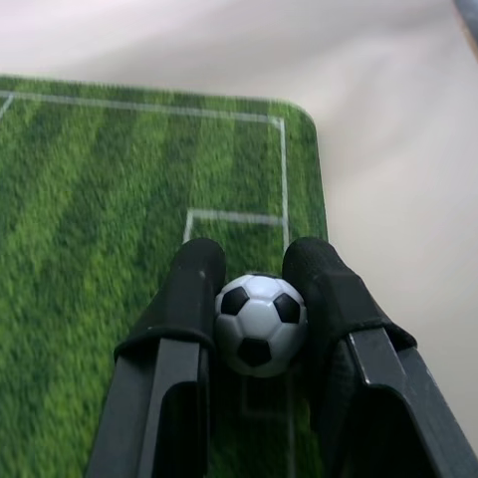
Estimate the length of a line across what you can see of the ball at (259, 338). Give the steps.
Real span ≈ 2.1 cm
Opposite edges: (258, 377), (263, 275)
Apparent span = √((263 - 258)² + (377 - 275)²) = 102 px
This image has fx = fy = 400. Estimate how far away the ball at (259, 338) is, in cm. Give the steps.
Distance = focal length · real span / apparent span = 400 · 2.1 / 102 = 8.2 cm
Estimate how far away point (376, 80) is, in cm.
17.8
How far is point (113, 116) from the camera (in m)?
0.144
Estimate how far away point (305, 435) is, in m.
0.081
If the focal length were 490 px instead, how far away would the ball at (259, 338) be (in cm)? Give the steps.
Distance = focal length · real span / apparent span = 490 · 2.1 / 102 = 10.1 cm
